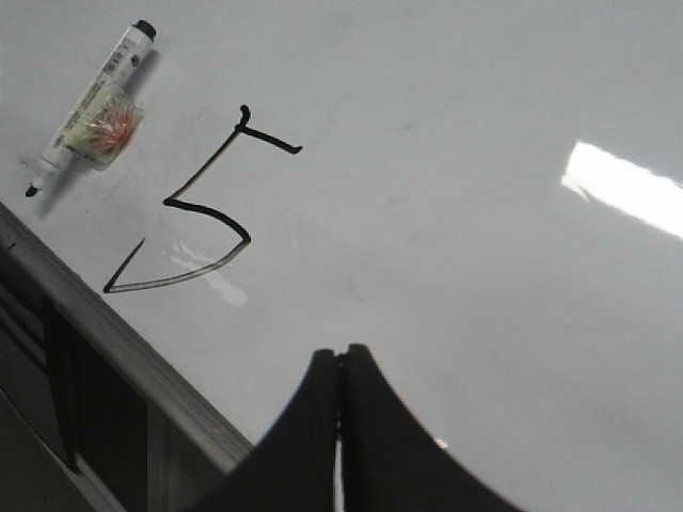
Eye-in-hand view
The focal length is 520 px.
Q: How far does the surface at (x=631, y=320) lie from the point of view of this shot?
A: 22.5 cm
Q: How far does the surface at (x=448, y=422) lie from the point of view of this shot?
A: 23.6 cm
Q: How far does the surface at (x=96, y=37) lie from the point of view of this shot?
A: 37.3 cm
Q: How far does the surface at (x=165, y=105) lie from the point of view of this shot?
A: 33.7 cm
Q: How far does the surface at (x=248, y=132) lie from the point of view of this shot?
A: 31.1 cm
